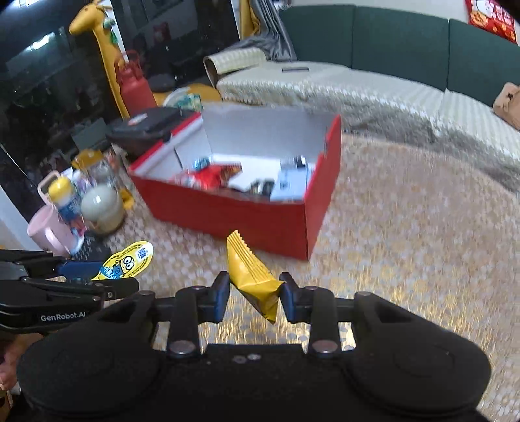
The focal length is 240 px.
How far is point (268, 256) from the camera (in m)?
0.312
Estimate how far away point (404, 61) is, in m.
0.975
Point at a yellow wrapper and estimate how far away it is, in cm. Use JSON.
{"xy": [250, 276], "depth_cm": 13.3}
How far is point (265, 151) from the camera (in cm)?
45.1
